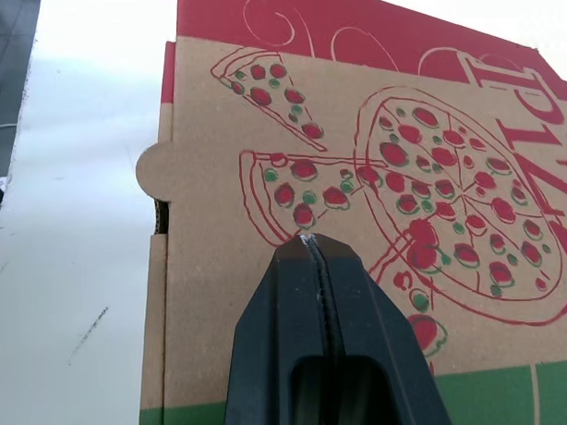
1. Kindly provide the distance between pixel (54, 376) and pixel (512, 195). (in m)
0.203 m.
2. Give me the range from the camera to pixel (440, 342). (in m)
0.102 m.
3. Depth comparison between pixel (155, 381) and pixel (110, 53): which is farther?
Pixel (110, 53).
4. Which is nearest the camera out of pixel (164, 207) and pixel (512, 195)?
Pixel (164, 207).
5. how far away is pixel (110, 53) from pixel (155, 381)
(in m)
0.269 m.
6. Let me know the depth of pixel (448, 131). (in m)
0.158 m.
